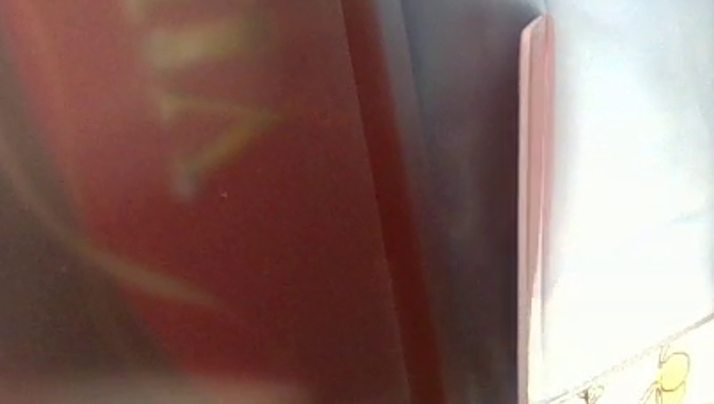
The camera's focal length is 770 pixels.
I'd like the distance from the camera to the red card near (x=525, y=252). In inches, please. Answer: 4.1 inches
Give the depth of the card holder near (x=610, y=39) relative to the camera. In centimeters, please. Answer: 10.6 centimeters
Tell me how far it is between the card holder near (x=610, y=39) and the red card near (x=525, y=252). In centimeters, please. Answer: 3.3 centimeters
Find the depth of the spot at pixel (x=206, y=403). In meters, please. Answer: 0.096 meters
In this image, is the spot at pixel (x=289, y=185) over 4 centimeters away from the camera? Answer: yes
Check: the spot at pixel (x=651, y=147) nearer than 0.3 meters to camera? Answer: yes
